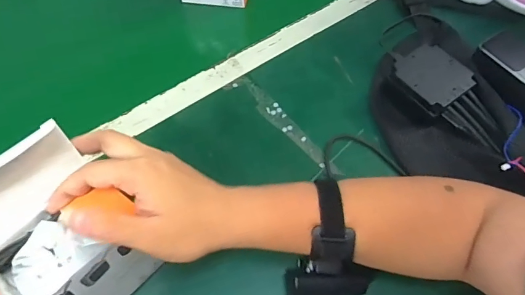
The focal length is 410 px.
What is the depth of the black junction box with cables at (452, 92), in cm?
47.5
